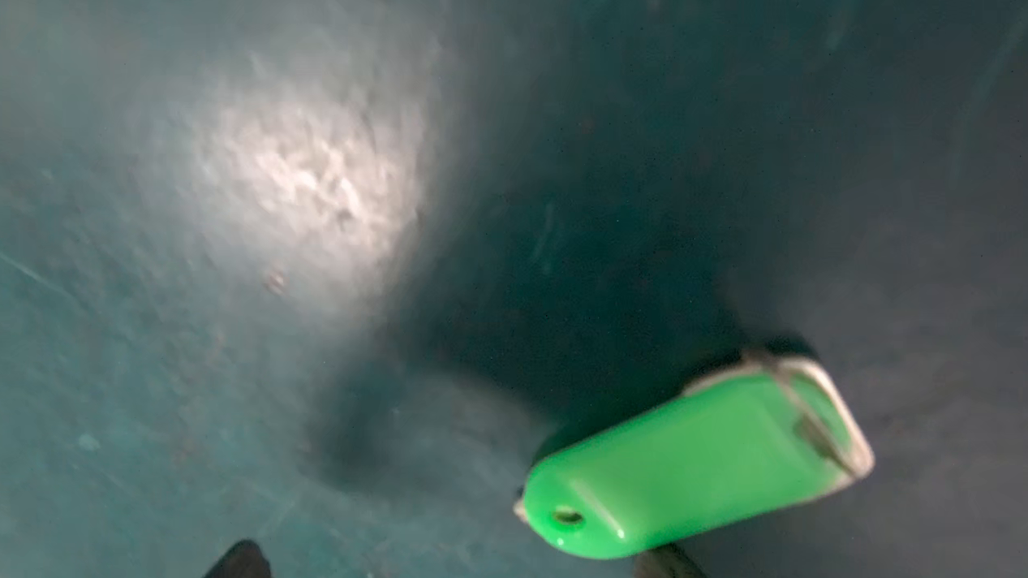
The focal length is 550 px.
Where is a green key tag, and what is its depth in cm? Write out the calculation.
Position in the image: (747, 447)
Endpoints: (520, 515), (846, 407)
Size in pixels = sqrt((846 - 520)^2 + (515 - 407)^2) = 343 px
True size ≈ 5.1 cm
Distance = focal length * true size / size in pixels = 550 * 5.1 / 343 = 8.2 cm
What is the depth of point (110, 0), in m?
0.08
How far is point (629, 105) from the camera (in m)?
0.07
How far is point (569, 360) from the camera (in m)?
0.08
